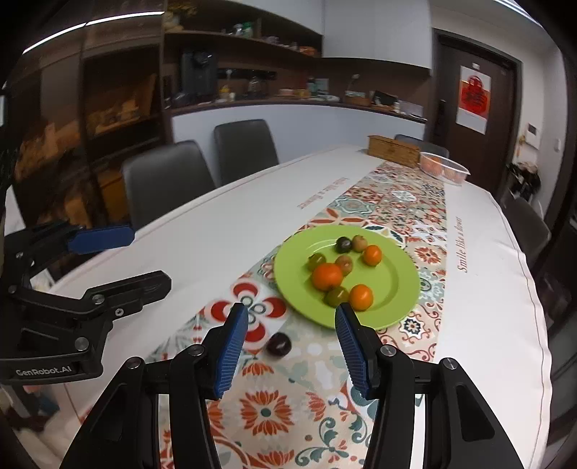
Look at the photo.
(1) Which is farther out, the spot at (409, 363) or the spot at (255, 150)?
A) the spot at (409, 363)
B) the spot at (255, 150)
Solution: B
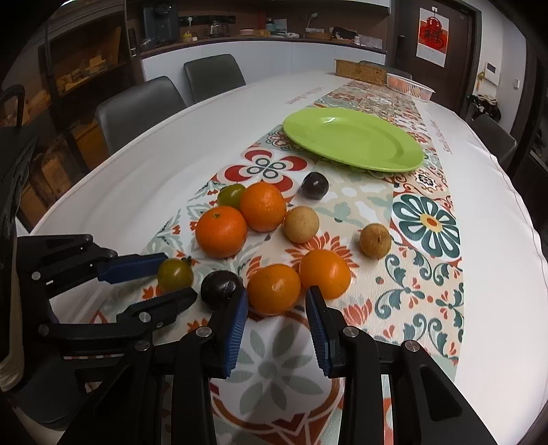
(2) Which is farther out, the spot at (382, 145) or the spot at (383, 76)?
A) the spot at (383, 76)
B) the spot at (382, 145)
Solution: A
